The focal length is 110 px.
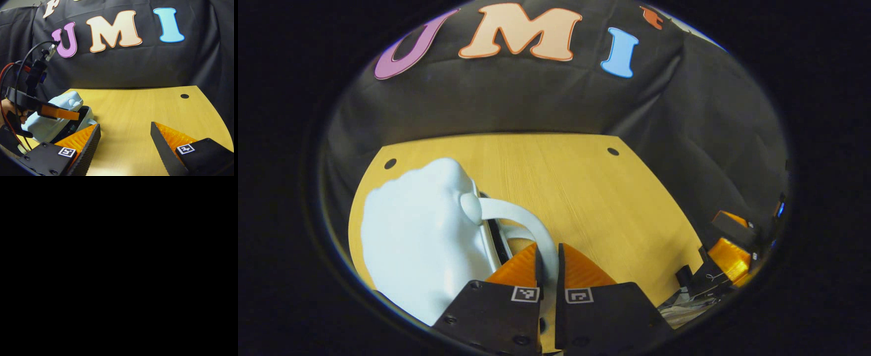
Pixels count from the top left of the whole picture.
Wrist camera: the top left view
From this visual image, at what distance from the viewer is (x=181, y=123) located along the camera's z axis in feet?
1.253

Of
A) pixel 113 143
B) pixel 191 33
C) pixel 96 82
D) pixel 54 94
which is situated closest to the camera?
pixel 113 143

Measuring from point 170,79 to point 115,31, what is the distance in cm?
55.2

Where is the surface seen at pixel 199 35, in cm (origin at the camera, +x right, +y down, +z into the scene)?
(59.2, -42.4, 46.3)

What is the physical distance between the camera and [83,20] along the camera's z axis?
0.600m

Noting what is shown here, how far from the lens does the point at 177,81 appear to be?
2.228ft

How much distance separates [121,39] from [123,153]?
2.360 feet

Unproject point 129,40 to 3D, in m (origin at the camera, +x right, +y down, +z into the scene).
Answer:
(0.077, -0.358, 0.617)

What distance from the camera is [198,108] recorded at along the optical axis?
0.430 m

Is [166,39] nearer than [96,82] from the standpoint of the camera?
Yes

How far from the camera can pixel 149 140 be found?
0.349 metres

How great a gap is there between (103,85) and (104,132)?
18.65 inches

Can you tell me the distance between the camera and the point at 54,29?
26.11 inches

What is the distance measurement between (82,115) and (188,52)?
2.666ft

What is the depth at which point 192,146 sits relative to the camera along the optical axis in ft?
0.199

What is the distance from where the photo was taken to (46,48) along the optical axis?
751 millimetres

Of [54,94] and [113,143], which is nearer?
[113,143]

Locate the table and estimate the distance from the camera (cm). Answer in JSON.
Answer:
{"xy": [150, 107], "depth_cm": 54.7}

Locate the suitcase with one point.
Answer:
(54, 122)
